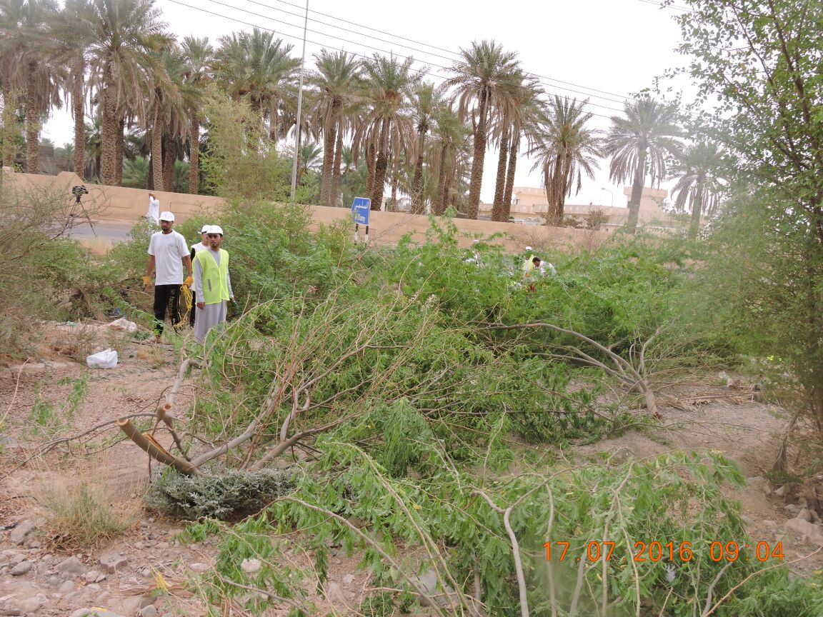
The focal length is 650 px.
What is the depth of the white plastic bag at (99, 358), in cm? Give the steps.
Edge pixels: (85, 361), (117, 357)
Real span ~ 33.5 cm
Apparent span = sqrt((117 - 85)**2 + (361 - 357)**2) = 32 px
Distance from the camera = focal length * real span / apparent span = 650 * 33.5 / 32 = 680.5 cm
